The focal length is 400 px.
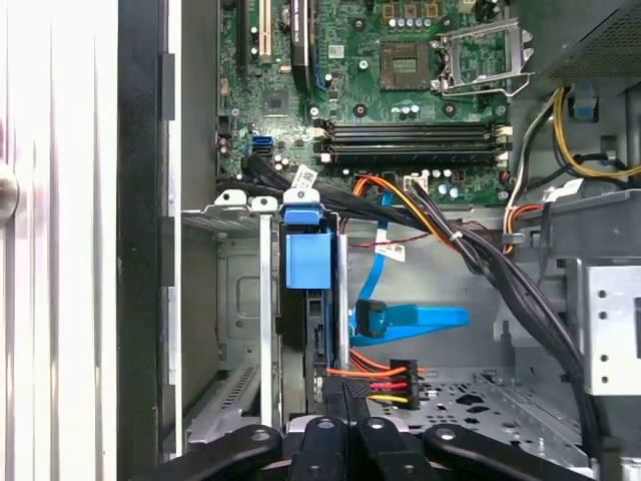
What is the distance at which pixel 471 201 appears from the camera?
0.33 m

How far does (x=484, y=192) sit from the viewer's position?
0.33 metres

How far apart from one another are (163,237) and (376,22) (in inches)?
10.71

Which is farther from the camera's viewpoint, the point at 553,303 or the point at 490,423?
the point at 553,303

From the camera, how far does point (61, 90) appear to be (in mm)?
355

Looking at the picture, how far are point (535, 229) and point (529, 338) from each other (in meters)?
0.08

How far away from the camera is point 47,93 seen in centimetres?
35.5

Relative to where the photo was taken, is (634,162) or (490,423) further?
(634,162)

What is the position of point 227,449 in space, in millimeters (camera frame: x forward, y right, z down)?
(99, -23, 51)

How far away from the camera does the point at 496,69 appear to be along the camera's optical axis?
33.0 centimetres

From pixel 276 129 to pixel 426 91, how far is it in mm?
130

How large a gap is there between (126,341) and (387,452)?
12.7cm

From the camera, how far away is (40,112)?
35.5 cm

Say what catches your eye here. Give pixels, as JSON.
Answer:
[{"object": "blue flat cable", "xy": [416, 321]}]

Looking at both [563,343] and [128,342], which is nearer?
[128,342]

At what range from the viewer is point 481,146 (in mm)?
324

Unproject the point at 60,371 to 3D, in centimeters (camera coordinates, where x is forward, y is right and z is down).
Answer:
(35.0, -22.9, 11.3)

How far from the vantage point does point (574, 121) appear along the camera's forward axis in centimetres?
34.2
